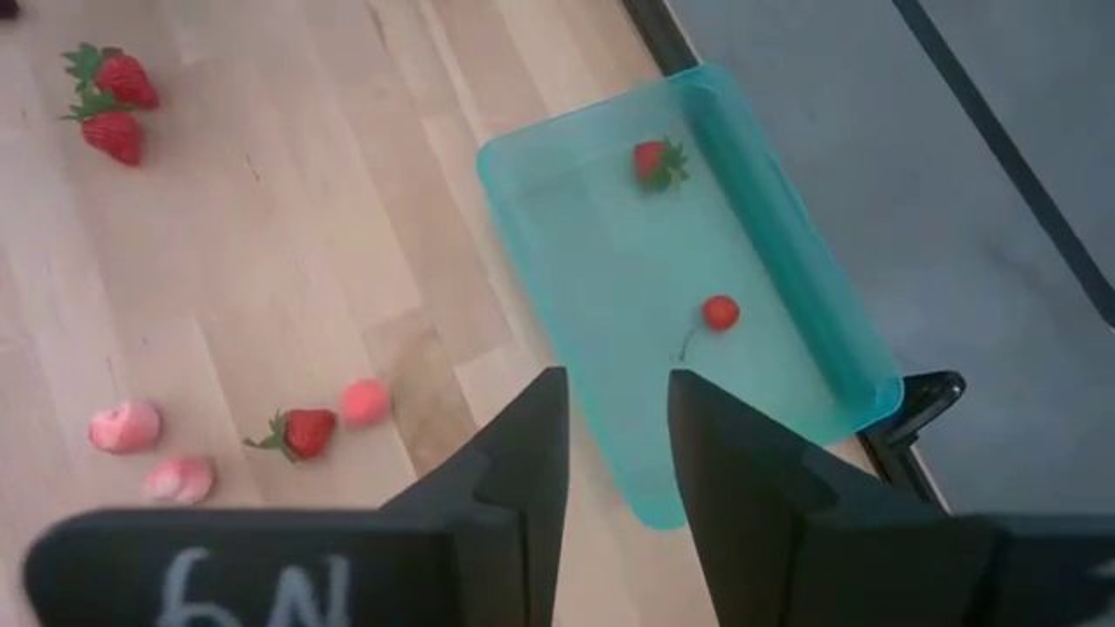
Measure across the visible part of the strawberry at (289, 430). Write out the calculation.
Actual span ≈ 2.9 cm
Edges: (289, 411), (289, 460)
Apparent span = 460 - 411 = 49 px
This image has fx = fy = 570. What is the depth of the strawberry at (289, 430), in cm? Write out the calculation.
Depth = focal length × actual span / apparent span = 570 × 2.9 / 49 = 33.7 cm
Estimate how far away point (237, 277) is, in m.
0.380
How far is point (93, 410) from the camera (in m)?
0.350
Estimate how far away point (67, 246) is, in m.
0.372
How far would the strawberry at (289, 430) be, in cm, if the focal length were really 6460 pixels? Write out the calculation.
Depth = focal length × actual span / apparent span = 6460 × 2.9 / 49 = 382.3 cm
